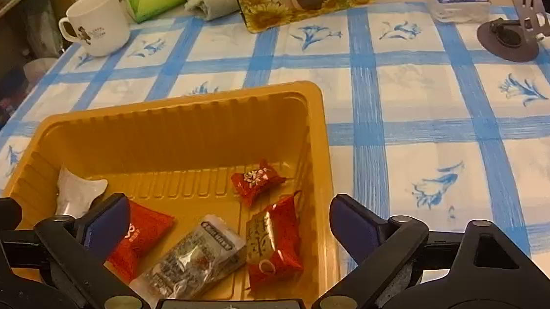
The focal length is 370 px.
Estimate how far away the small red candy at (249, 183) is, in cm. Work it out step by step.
Real size ≈ 3.6 cm
Edges: (237, 193), (272, 167)
Size in pixels = √((272 − 237)² + (193 − 167)²) = 44 px
Distance = focal length × real size ÷ size in pixels = 370 × 3.6 ÷ 44 = 30.3 cm
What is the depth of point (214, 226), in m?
0.263
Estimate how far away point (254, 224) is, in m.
0.246
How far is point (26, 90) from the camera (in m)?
1.058
